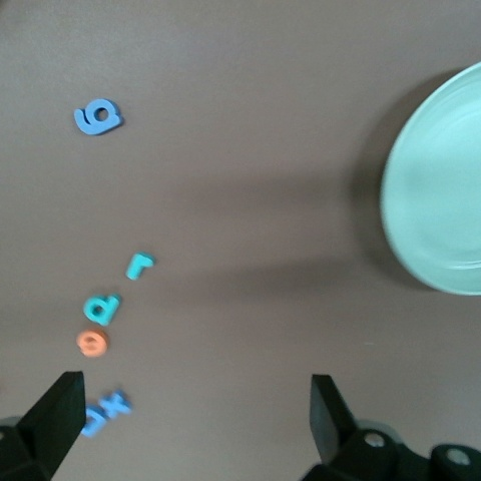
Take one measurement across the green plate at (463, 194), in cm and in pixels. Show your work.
True size ≈ 19.0 cm
Edge pixels: (462, 71), (462, 294)
Apparent size = 294 - 71 = 223 px
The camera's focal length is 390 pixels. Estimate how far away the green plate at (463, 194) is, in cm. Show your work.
Distance = focal length · true size / apparent size = 390 · 19.0 / 223 = 33.2 cm
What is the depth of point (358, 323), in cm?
38.0
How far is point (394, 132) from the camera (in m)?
0.324
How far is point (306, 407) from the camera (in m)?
0.411
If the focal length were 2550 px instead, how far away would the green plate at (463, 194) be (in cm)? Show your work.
Distance = focal length · true size / apparent size = 2550 · 19.0 / 223 = 217.3 cm
